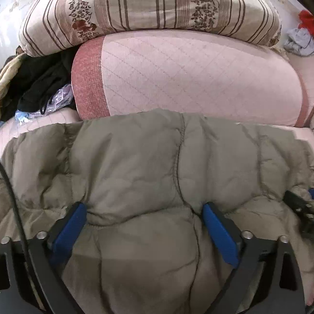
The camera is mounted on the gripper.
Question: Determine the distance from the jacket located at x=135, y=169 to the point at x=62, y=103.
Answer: Around 367 millimeters.

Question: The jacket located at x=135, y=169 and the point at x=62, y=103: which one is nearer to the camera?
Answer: The jacket located at x=135, y=169.

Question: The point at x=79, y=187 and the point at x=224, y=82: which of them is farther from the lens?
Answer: The point at x=224, y=82.

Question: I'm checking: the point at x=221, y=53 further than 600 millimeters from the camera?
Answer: No.

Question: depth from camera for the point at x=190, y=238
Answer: Around 96 millimeters.

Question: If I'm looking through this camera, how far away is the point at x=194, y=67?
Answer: Around 268 millimeters.

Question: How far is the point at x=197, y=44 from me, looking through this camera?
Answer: Around 255 millimeters.

